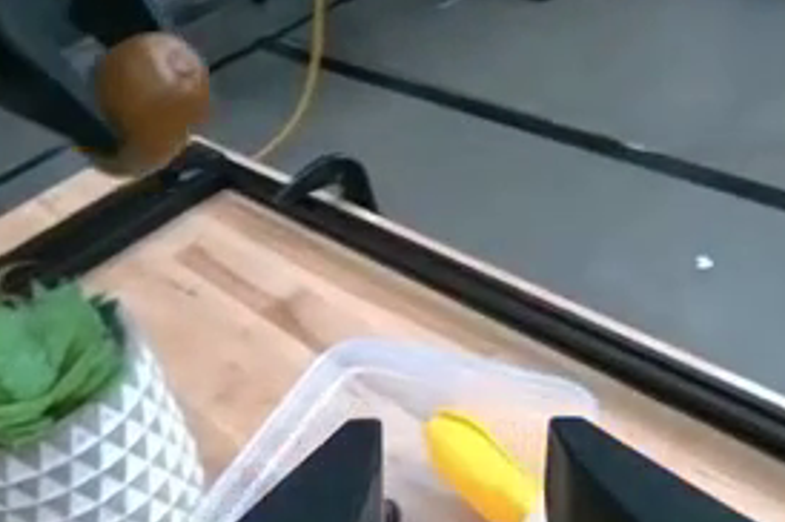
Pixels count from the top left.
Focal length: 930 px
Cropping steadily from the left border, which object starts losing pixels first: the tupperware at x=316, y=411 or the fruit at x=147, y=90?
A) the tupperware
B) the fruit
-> B)
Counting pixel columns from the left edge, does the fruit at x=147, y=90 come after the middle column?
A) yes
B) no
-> B)
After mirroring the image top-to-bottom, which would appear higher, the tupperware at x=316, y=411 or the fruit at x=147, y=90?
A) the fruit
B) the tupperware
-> B)
